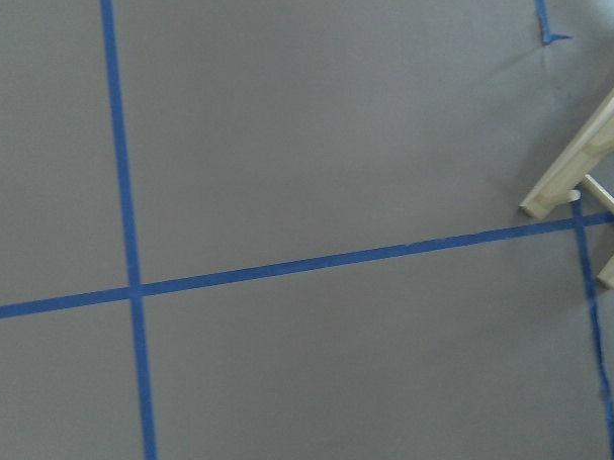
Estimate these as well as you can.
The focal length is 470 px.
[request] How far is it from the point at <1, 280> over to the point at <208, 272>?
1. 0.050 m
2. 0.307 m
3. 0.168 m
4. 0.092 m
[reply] 3. 0.168 m
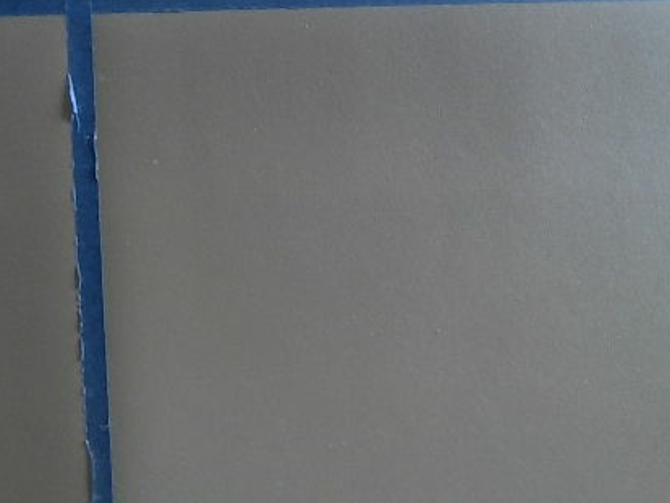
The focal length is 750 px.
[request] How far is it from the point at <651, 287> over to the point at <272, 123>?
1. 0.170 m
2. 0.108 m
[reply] 1. 0.170 m
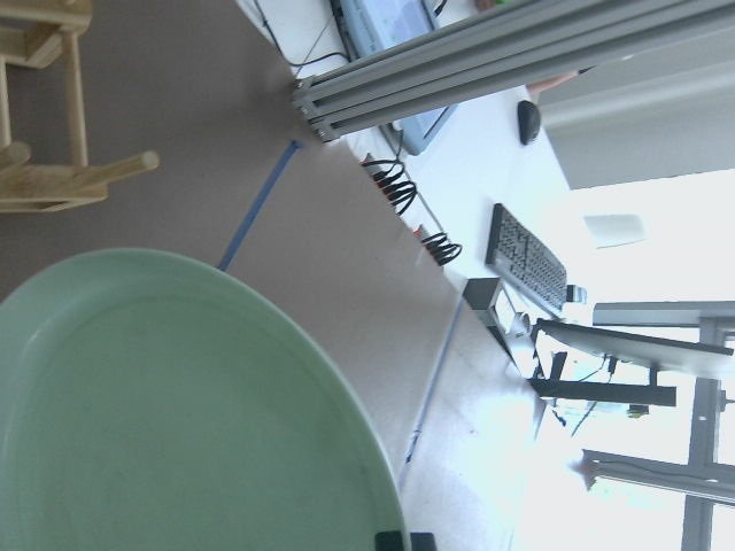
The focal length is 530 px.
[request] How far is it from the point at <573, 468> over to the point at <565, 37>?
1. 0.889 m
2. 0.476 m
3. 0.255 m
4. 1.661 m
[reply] 1. 0.889 m
